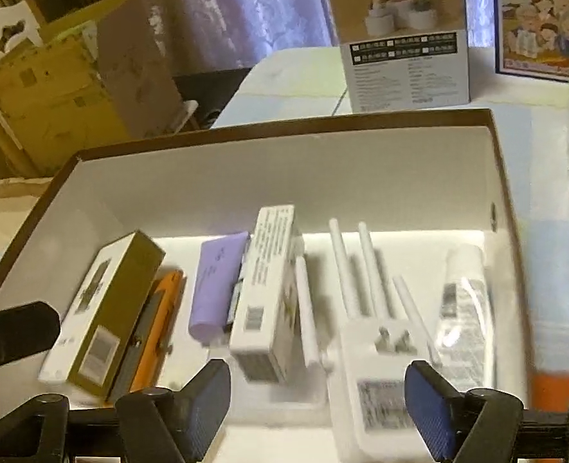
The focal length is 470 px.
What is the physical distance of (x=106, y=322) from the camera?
1.135ft

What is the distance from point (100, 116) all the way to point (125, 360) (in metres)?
0.868

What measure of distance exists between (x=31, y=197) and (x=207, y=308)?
3.422 ft

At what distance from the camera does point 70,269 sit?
0.390m

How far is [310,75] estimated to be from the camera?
61.1cm

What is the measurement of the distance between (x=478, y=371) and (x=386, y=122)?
0.178 meters

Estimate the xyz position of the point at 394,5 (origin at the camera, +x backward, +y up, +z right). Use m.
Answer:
(-0.420, 0.218, 0.102)

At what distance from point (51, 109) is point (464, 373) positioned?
3.747 ft

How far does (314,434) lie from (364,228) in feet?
0.542

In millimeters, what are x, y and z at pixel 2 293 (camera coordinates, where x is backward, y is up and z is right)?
(-314, -43, -211)

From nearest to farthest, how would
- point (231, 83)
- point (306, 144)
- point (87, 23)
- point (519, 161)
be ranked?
point (306, 144), point (519, 161), point (87, 23), point (231, 83)

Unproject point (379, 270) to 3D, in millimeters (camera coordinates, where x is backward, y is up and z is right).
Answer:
(-372, -30, 74)

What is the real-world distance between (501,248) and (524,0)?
1.137 feet

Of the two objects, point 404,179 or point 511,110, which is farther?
point 511,110

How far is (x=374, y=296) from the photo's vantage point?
35.1 centimetres

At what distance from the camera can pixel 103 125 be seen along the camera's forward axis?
1089mm

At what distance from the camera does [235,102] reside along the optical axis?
61.4 centimetres

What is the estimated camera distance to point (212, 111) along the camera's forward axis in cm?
148.7

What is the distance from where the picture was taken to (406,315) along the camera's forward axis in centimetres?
33.8

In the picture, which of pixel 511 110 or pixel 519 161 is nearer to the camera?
pixel 519 161

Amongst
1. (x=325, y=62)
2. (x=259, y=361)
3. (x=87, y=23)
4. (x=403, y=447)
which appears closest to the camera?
(x=403, y=447)

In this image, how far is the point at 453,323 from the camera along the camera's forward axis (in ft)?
1.017

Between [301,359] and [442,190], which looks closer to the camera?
[301,359]
